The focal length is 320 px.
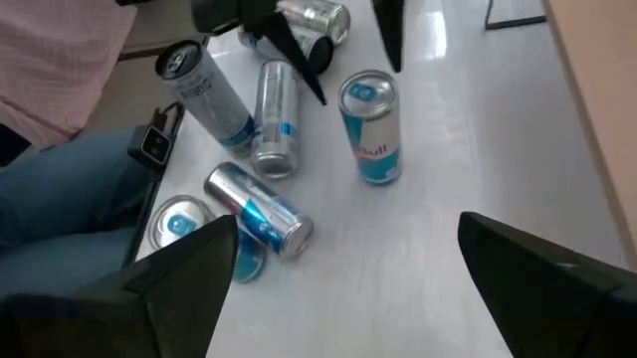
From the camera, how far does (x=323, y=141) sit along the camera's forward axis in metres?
0.43

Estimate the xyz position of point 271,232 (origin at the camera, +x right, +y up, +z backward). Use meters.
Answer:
(-0.048, -0.056, -0.334)

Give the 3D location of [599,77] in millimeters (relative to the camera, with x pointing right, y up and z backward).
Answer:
(189, 67, -215)

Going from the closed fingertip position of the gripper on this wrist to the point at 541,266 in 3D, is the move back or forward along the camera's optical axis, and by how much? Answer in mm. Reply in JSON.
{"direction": "back", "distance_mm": 37}

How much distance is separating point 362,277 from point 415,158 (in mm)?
153

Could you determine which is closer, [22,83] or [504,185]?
[504,185]

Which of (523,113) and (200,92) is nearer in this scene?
(200,92)

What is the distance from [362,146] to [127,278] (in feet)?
0.85

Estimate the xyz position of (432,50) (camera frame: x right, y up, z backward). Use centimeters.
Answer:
(16.2, 18.0, -45.5)

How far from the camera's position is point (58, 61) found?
179.2 cm

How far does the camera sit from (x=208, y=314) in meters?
0.09

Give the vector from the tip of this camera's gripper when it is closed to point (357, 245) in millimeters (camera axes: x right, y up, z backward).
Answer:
(33, -55, -246)

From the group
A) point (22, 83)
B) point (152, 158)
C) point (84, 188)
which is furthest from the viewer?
point (22, 83)

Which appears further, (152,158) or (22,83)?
(22,83)

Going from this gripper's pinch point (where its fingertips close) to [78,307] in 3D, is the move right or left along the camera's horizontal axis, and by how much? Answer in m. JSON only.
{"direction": "left", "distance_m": 0.044}

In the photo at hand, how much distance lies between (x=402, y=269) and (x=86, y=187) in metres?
0.60

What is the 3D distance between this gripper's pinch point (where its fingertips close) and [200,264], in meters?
0.05

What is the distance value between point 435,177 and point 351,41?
263 millimetres

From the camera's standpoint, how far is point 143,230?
43.4cm

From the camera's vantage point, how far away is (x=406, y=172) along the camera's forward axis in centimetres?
38.0

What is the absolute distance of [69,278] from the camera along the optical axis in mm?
517

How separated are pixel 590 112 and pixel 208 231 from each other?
0.24m

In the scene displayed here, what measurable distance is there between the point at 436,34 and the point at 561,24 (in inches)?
9.59

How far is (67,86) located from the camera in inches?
72.04

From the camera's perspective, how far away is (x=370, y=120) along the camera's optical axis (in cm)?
27.1

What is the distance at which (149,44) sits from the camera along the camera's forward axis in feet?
6.83

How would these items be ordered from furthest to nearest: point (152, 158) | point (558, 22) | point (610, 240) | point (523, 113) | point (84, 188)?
point (84, 188) > point (152, 158) > point (523, 113) > point (610, 240) > point (558, 22)
